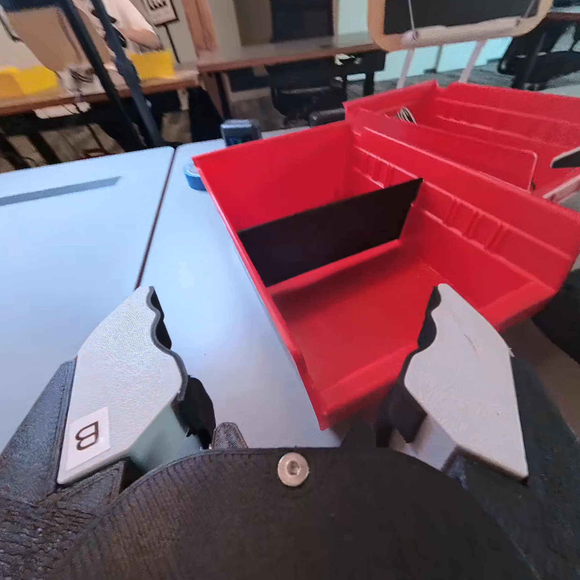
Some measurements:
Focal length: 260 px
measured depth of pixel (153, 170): 1.8 ft
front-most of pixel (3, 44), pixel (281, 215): Pixel (281, 215)
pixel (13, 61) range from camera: 7.7 ft
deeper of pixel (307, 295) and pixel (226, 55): Pixel (226, 55)
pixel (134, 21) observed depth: 5.6 ft
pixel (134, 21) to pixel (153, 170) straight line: 6.6 ft
